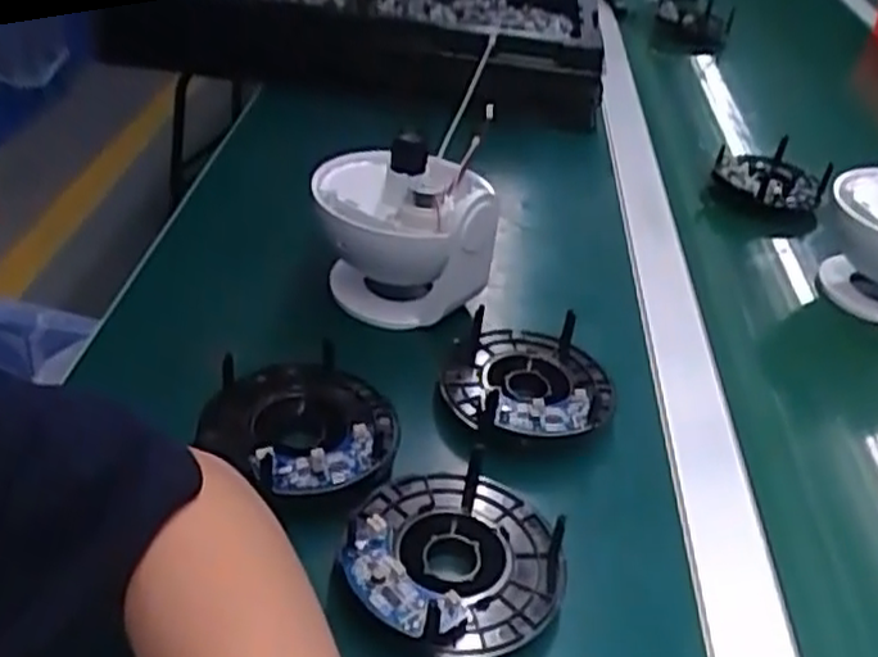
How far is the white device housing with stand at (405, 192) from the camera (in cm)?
58.4
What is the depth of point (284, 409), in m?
0.45
